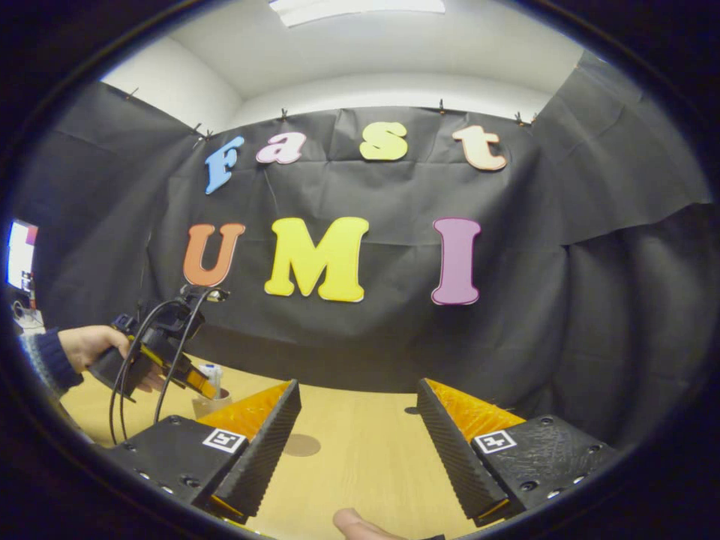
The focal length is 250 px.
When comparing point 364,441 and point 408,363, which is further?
point 408,363

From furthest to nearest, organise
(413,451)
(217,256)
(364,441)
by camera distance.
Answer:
(217,256), (364,441), (413,451)

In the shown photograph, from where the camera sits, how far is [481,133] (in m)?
0.769

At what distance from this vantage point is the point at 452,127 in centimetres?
81.9

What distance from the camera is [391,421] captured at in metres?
0.526

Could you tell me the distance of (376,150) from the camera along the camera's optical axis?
2.836ft

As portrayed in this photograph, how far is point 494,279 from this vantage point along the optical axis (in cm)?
66.6

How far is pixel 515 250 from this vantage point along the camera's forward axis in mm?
660

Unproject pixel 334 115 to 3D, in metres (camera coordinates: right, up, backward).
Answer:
(-0.131, 0.870, -0.955)

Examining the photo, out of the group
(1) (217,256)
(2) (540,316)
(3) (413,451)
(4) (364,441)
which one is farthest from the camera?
(1) (217,256)

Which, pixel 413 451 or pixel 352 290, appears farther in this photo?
pixel 352 290

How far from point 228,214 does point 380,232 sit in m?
0.688

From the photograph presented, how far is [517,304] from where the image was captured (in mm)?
638

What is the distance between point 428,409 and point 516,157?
101.4 centimetres

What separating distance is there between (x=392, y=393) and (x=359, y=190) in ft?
2.705

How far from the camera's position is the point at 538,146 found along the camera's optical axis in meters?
0.671

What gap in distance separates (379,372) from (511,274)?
557 mm

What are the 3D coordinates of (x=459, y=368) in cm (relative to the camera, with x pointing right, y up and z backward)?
(32.2, -36.2, -67.3)

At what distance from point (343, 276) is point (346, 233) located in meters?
0.164

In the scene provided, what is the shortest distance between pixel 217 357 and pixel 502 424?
1.012 m

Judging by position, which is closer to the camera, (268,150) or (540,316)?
(540,316)

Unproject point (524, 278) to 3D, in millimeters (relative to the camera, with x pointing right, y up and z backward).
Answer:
(526, -28, -640)

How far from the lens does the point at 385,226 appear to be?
77.3cm
